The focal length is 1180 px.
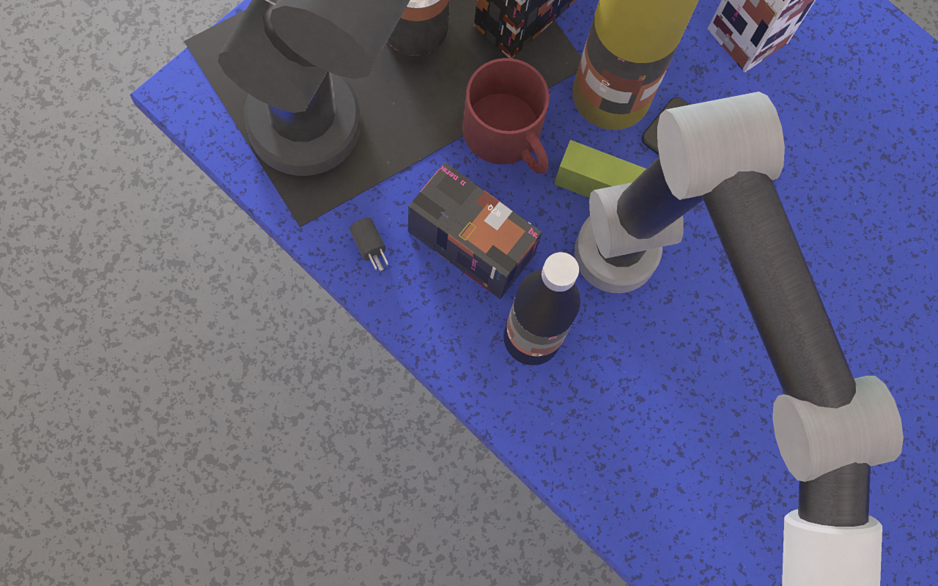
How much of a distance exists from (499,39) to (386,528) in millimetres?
843

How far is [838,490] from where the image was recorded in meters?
0.88

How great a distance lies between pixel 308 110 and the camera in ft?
3.83

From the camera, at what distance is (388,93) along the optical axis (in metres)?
1.29

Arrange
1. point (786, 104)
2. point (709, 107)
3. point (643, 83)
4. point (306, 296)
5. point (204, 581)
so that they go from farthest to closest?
1. point (306, 296)
2. point (204, 581)
3. point (786, 104)
4. point (643, 83)
5. point (709, 107)

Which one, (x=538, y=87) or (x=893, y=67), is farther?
(x=893, y=67)

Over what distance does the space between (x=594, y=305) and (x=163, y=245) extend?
0.94 m

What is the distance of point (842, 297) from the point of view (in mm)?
1255

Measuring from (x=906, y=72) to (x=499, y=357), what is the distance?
57.4 cm

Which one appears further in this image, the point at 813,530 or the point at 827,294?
the point at 827,294

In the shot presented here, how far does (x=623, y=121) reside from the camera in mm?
1275

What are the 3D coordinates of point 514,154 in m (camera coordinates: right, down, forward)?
(0.049, -0.148, 1.253)

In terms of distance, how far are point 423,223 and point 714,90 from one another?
37.8 centimetres

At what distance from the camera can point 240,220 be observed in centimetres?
195.0

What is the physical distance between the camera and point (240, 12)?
1.31m

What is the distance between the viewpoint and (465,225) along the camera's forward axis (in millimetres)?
1172

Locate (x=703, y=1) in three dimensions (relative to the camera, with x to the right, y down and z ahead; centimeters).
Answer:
(26.8, -33.4, 134.9)
